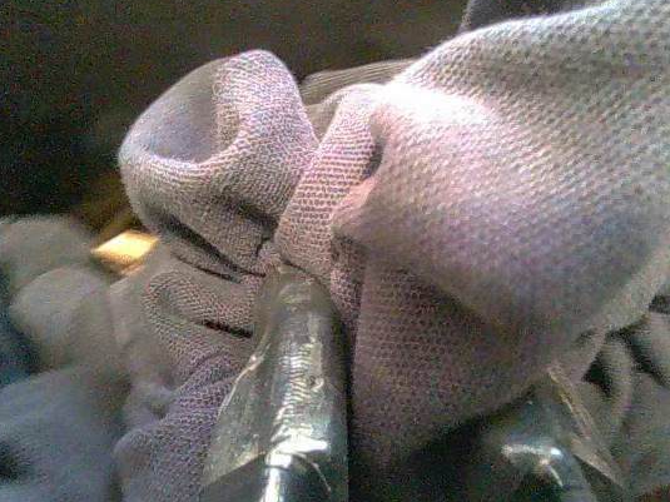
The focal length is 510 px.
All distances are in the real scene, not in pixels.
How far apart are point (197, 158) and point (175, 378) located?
4.5cm

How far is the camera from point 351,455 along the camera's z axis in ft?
0.237

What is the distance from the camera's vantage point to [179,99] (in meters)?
0.110

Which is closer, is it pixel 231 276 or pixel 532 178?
pixel 532 178

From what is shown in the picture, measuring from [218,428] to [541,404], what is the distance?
1.52 inches

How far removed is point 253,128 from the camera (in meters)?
0.095

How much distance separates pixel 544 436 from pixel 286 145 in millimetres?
65

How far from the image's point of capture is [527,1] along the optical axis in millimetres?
63

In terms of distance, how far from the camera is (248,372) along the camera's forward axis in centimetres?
6.9

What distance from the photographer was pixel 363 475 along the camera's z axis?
7.2cm

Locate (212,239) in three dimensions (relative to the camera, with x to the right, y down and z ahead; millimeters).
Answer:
(-25, -2, 102)

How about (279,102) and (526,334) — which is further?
(279,102)

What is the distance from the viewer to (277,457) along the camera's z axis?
5.5 cm

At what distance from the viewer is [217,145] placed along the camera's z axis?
0.103 metres

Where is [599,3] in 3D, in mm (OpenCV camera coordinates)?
(29, -27, 56)

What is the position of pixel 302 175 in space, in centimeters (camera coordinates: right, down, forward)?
(-0.6, -1.4, 9.5)

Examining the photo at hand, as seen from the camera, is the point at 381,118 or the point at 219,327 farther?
the point at 219,327

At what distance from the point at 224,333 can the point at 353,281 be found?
0.043 m

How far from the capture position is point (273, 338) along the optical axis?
0.071 m

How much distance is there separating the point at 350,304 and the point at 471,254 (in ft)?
0.081
